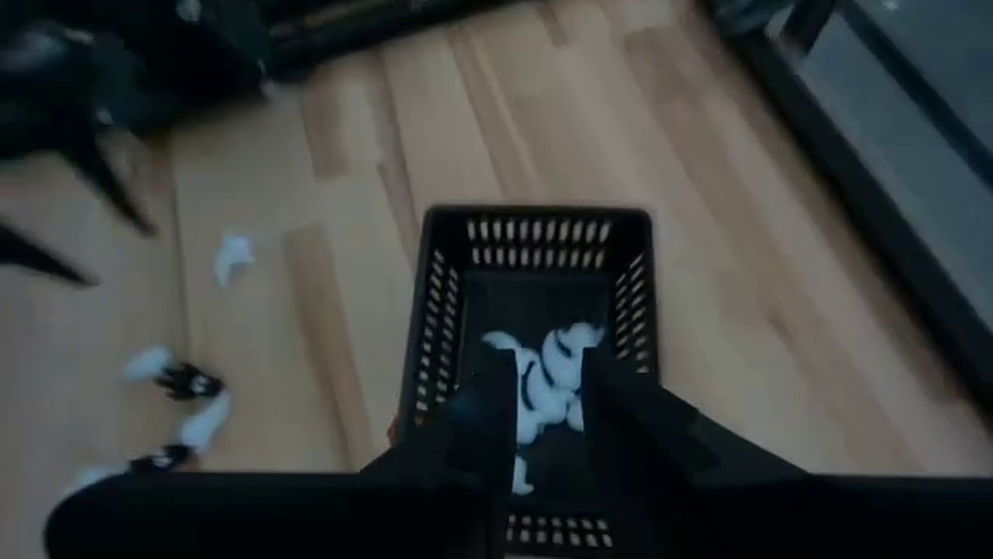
Q1. Left or right: which way must the jaws travel to line up with the small white ghost seen at x=236, y=255?
Options: left | right
A1. left

Q2. find the forward offset of the small white ghost seen at x=236, y=255 from the fingertips along the gripper's pointing direction
Options: 201 mm | 54 mm | 104 mm
A2. 201 mm

